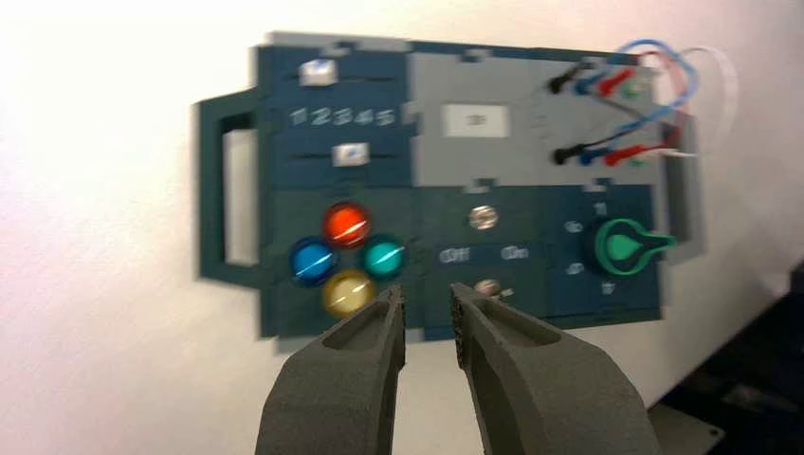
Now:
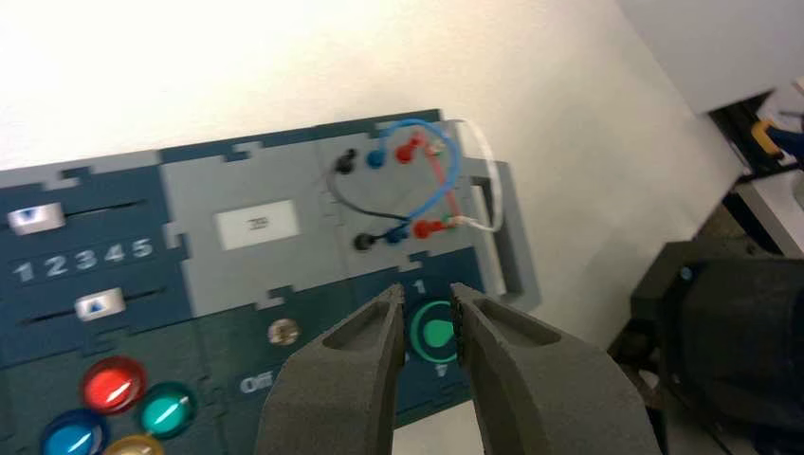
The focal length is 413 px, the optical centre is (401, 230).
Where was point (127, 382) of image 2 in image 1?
[357, 225]
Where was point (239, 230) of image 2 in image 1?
[461, 122]
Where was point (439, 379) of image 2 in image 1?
[605, 296]
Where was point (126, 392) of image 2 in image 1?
[355, 233]
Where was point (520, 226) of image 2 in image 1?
[697, 179]
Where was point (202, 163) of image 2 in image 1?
[441, 59]
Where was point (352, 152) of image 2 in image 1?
[566, 75]
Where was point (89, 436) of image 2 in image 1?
[327, 258]
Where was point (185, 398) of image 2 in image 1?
[399, 250]
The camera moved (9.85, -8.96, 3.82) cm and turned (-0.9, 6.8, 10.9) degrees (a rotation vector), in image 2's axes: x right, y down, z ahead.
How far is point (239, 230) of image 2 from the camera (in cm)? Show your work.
Match in image 1: (461, 122)
Lens distortion: small
Without the rotation = (461, 122) rotated by (0.9, -6.8, -10.9) degrees = (390, 111)
Shift in x = 390 - 239 = 151 px
Pixels from centre = 390 - 401 = -11 px
Depth = (focal length * move right - pixels from centre * move ahead) / shift = (413 * 9.85 - (-11) * 3.82) / 151 = (4068.05 - (-42.02)) / 151 = 4110.07 / 151 = 27.2 cm
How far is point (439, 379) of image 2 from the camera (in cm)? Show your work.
Match in image 1: (605, 296)
Lens distortion: small
Without the rotation = (605, 296) rotated by (0.9, -6.8, -10.9) degrees = (555, 253)
Shift in y = 253 - 379 = -126 px
Pixels from centre = 253 - 230 = 23 px
Depth = (focal length * move down - pixels from centre * move ahead) / shift = (413 * (-8.96) - 23 * 3.82) / (-126) = (-3700.48 - 87.86) / (-126) = -3788.34 / (-126) = 30.1 cm
